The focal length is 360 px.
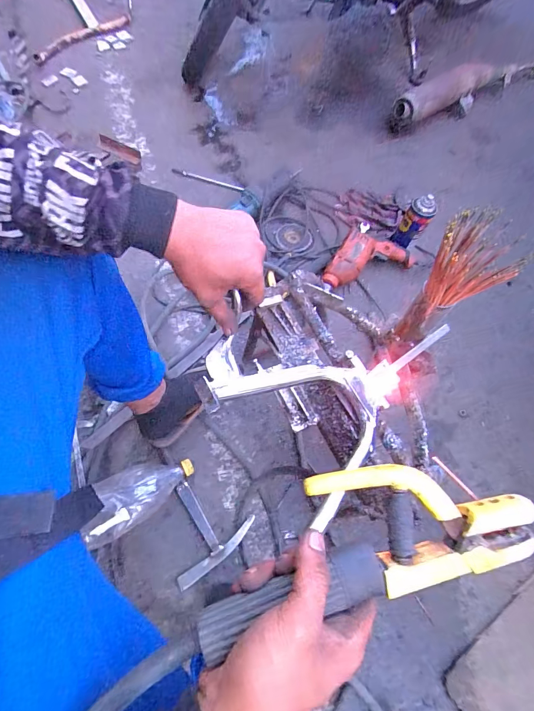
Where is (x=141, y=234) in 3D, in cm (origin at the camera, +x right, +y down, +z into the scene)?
(-10.6, -10.2, 30.7)

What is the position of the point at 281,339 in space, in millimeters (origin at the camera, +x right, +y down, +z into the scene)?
(23, -25, 578)

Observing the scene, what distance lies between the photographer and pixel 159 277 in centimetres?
85.5

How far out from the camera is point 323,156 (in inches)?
43.72

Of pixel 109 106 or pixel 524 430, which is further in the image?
pixel 109 106

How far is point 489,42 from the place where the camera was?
4.190ft

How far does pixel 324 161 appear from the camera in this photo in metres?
1.115

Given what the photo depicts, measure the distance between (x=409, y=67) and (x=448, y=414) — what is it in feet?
4.154

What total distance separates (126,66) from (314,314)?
1.192 m

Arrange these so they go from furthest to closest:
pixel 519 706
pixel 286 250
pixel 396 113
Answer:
1. pixel 396 113
2. pixel 286 250
3. pixel 519 706

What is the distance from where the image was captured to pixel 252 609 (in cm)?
22.4

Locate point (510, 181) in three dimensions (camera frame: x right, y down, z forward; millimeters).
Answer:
(748, -533, 1115)

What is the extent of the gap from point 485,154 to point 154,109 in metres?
1.038

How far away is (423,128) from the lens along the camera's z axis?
1108 mm

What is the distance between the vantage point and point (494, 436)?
0.782m

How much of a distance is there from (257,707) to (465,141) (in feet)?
4.536

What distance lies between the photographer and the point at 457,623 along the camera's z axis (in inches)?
24.60

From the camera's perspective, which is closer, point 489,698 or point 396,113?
point 489,698

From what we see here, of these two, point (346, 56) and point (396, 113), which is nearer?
point (396, 113)

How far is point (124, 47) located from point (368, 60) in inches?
32.86

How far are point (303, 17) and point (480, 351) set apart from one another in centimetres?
143.2

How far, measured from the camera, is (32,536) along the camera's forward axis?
27.6 centimetres

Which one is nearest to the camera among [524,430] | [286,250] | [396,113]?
[524,430]
